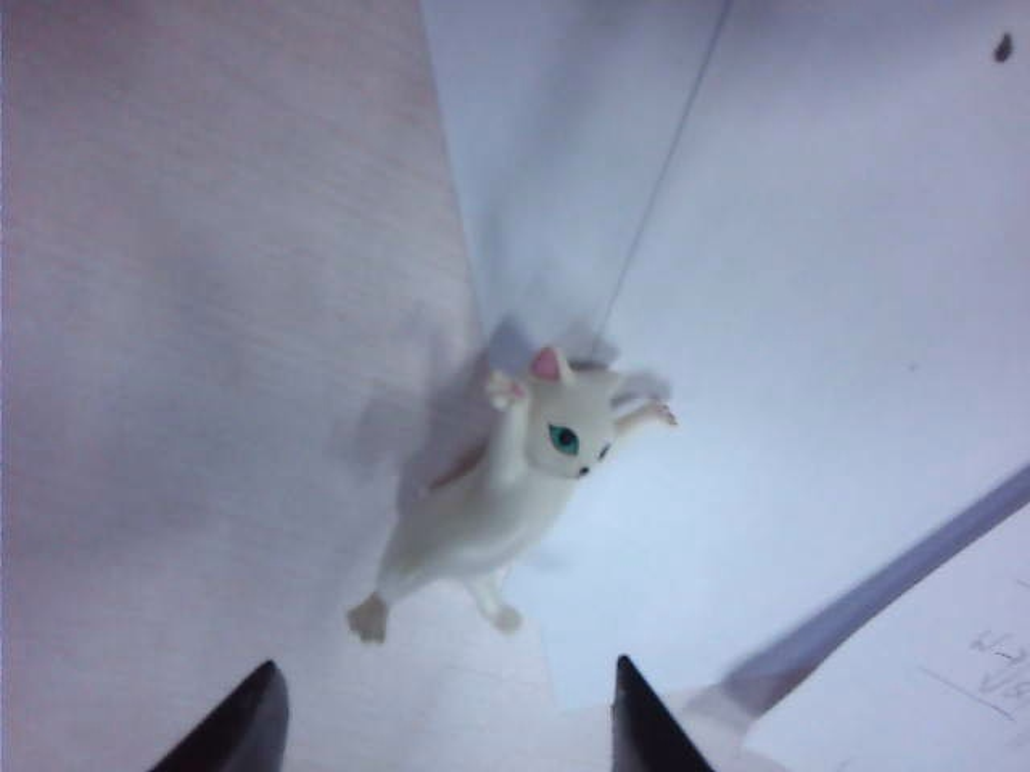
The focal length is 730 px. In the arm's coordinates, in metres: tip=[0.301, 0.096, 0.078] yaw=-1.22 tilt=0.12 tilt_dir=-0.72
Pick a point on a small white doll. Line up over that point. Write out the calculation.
Small white doll: at (462, 534)
Spot straight below the gripper: (456, 524)
Error right in the picture: about 0.002 m
Error up in the picture: about -0.002 m
Picture right, in the arm's axes = (cos(yaw), sin(yaw)) = (cos(-1.22), sin(-1.22)) = (0.344, -0.939)
Picture up, in the arm's axes = (-sin(yaw), cos(yaw)) = (0.939, 0.344)
Move = error right * picture right + error up * picture up = 0.002 * (0.344, -0.939) + (-0.002) * (0.939, 0.344) = (-0.001, -0.003) m
Goal = tip + move = (0.301, 0.096) + (-0.001, -0.003) = (0.300, 0.093) m
Distance to move = sqrt((-0.001)^2 + (-0.003)^2) = 0.003 m
Lined up to begin with (within 0.02 m)? 0.003 < 0.02, so yes
